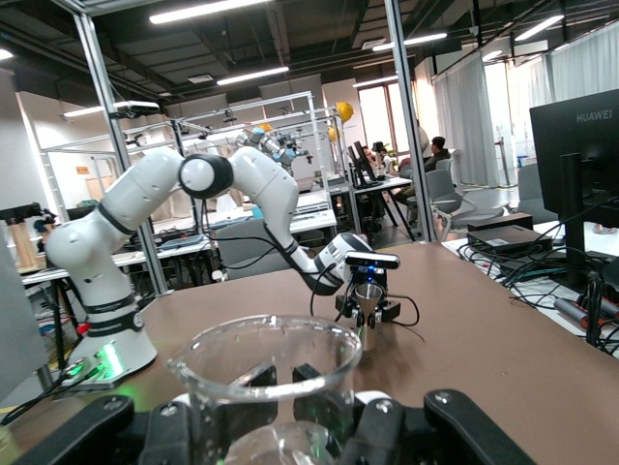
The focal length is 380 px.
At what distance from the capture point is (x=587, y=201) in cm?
92.9

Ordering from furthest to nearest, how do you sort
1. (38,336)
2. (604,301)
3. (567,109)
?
(38,336), (567,109), (604,301)

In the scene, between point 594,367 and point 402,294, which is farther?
point 402,294

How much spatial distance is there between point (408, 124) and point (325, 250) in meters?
0.764

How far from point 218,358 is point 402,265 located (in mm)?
1250

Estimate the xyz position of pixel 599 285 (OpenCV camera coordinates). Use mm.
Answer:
(572, 102, 738)

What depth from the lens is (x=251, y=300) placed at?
129.9cm

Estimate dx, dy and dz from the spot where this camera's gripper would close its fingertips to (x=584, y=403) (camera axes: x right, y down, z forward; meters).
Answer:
(0.417, 0.192, 0.388)

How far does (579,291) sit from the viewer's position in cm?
88.1

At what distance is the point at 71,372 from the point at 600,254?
1.383 metres

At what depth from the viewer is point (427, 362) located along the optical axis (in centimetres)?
73.5

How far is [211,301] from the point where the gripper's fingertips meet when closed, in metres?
1.280

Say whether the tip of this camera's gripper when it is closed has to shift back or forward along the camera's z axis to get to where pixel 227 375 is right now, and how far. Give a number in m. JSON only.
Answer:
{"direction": "back", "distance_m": 0.035}

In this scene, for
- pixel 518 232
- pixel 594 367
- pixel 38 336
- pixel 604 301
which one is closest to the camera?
pixel 594 367

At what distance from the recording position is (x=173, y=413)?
0.356ft

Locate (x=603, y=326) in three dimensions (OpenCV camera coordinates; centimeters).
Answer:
(57.7, 18.4, 73.4)

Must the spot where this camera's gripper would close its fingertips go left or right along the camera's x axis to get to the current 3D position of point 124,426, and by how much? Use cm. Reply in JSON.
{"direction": "left", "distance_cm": 4.0}

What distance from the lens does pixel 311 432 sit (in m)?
0.095

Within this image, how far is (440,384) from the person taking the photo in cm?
66.1

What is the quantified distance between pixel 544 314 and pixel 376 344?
1.226 feet

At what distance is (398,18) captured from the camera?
1374mm

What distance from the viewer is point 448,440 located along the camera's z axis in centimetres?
9.4

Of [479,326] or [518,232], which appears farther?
[518,232]

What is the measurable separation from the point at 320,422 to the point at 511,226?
4.901ft

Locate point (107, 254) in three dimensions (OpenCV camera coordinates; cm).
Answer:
(-47.4, 4.7, 86.6)

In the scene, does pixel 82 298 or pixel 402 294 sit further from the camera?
pixel 402 294

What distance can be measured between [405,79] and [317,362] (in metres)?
1.474
